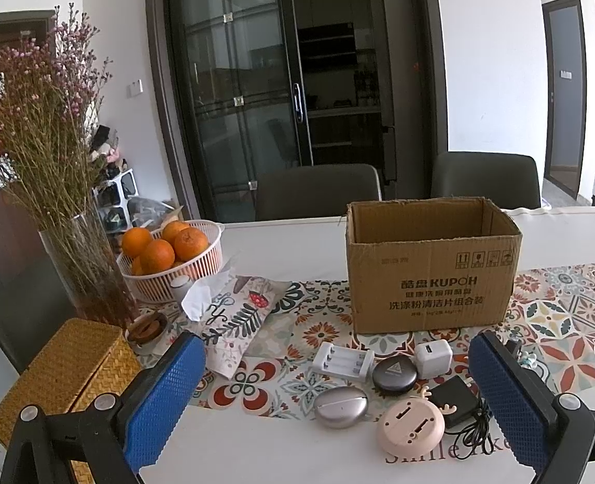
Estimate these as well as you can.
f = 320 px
Between the spot at x=84, y=123 and the spot at x=239, y=15, which is further from where the shot was taken? spot at x=239, y=15
Estimate depth: the spot at x=325, y=334. Report lengths in m. Leave out the unit. 0.47
How far are the spot at x=84, y=123 and the spot at x=205, y=109 from each other? Report lengths in m. Leave out the unit. 1.43
Please compute the straight-line distance between the spot at x=279, y=126 and the spot at x=325, y=334. Report lengths in m. Leave out the unit. 1.44
Determine the distance from the spot at x=359, y=406 to the spot at x=395, y=183. Report lengths in m. Leave out the unit. 1.68
